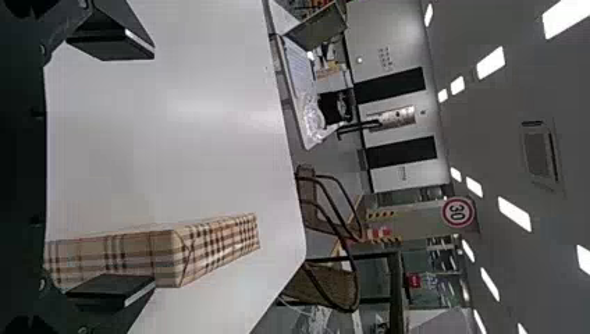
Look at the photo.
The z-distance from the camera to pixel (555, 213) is 3.510 m.
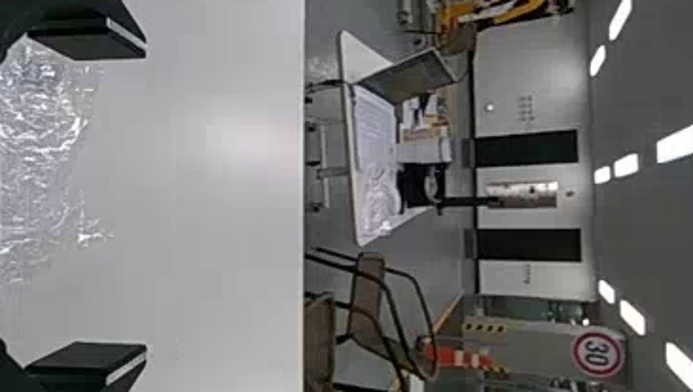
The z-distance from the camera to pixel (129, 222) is 0.366 m.
